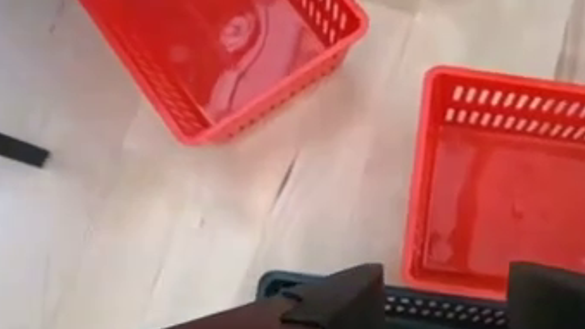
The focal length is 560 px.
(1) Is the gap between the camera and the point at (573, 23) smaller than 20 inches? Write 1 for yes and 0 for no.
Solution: 1
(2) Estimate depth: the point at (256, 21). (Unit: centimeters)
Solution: 36.6 centimeters.
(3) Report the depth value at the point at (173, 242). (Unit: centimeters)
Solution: 33.7 centimeters.
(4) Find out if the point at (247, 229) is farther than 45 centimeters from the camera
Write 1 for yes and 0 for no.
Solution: 0
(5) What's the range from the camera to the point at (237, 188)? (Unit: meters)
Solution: Its depth is about 0.341 meters.
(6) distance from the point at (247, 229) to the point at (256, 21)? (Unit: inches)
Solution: They're about 5.2 inches apart.
